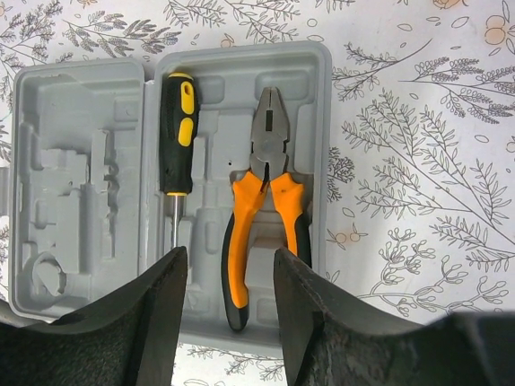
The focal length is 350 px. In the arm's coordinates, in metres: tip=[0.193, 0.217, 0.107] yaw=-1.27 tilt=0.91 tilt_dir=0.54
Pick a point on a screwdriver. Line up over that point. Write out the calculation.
Screwdriver: pixel (178, 105)
Going straight down, the gripper lands at: (270, 240)
Error right in the image ≈ -0.058 m
Error up in the image ≈ 0.090 m
Image right, in the arm's axes = (cos(yaw), sin(yaw)) = (cos(-1.27), sin(-1.27)) = (0.296, -0.955)
Image up, in the arm's axes = (-sin(yaw), cos(yaw)) = (0.955, 0.296)
Move = error right · image right + error up · image up = -0.058 · (0.296, -0.955) + 0.090 · (0.955, 0.296) = (0.069, 0.082) m
Goal = tip + move = (0.193, 0.217) + (0.069, 0.082) = (0.262, 0.299) m
Length of the move = √(0.069² + 0.082²) = 0.107 m
Lined up before moving (within 0.02 m)? 0.107 ≥ 0.02, so no
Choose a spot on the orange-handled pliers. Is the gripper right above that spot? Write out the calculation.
Orange-handled pliers: pixel (270, 125)
Going straight down, the gripper lands at: (270, 240)
Error right in the image ≈ 0.002 m
Error up in the image ≈ 0.075 m
Image right, in the arm's axes = (cos(yaw), sin(yaw)) = (cos(-1.27), sin(-1.27)) = (0.296, -0.955)
Image up, in the arm's axes = (-sin(yaw), cos(yaw)) = (0.955, 0.296)
Move = error right · image right + error up · image up = 0.002 · (0.296, -0.955) + 0.075 · (0.955, 0.296) = (0.072, 0.020) m
Goal = tip + move = (0.193, 0.217) + (0.072, 0.020) = (0.265, 0.237) m
Length of the move = √(0.072² + 0.020²) = 0.075 m
Lined up (within 0.02 m)? 0.075 ≥ 0.02, so no
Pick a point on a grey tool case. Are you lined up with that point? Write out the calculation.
Grey tool case: pixel (77, 192)
Going straight down, the gripper lands at: (270, 240)
Error right in the image ≈ -0.149 m
Error up in the image ≈ 0.035 m
Image right, in the arm's axes = (cos(yaw), sin(yaw)) = (cos(-1.27), sin(-1.27)) = (0.296, -0.955)
Image up, in the arm's axes = (-sin(yaw), cos(yaw)) = (0.955, 0.296)
Move = error right · image right + error up · image up = -0.149 · (0.296, -0.955) + 0.035 · (0.955, 0.296) = (-0.011, 0.153) m
Goal = tip + move = (0.193, 0.217) + (-0.011, 0.153) = (0.182, 0.370) m
Length of the move = √((-0.011)² + 0.153²) = 0.153 m
Lined up (within 0.02 m)? 0.153 ≥ 0.02, so no
